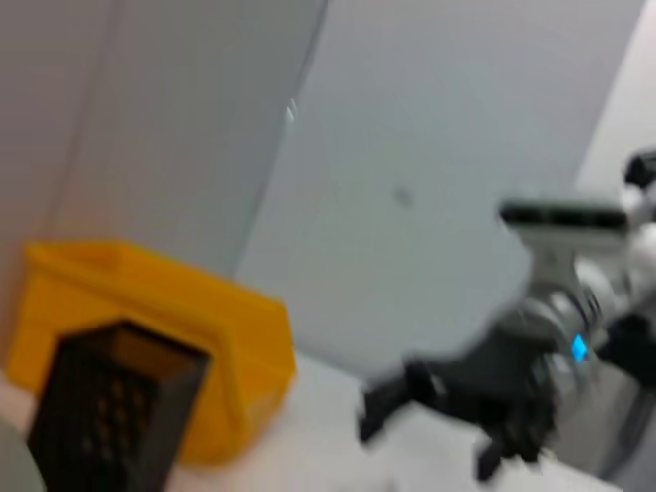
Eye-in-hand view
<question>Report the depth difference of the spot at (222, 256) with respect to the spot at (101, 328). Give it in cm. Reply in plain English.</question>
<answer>The additional distance from the camera to the spot at (222, 256), beyond the spot at (101, 328), is 45.8 cm.</answer>
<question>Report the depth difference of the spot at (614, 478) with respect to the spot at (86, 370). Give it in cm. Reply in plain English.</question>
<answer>The additional distance from the camera to the spot at (614, 478), beyond the spot at (86, 370), is 158.3 cm.</answer>
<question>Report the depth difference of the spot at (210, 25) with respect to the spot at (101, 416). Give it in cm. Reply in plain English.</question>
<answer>The additional distance from the camera to the spot at (210, 25), beyond the spot at (101, 416), is 28.5 cm.</answer>
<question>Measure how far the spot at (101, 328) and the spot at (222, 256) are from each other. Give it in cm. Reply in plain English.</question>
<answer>Measured point to point, the spot at (101, 328) and the spot at (222, 256) are 46.0 cm apart.</answer>
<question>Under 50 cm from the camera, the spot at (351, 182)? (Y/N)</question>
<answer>N</answer>
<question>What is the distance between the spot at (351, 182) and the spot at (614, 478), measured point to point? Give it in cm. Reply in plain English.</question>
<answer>From the spot at (351, 182) to the spot at (614, 478) it is 158.6 cm.</answer>
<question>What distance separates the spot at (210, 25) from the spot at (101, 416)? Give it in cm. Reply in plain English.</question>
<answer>The 3D distance between the spot at (210, 25) and the spot at (101, 416) comes to 43.2 cm.</answer>
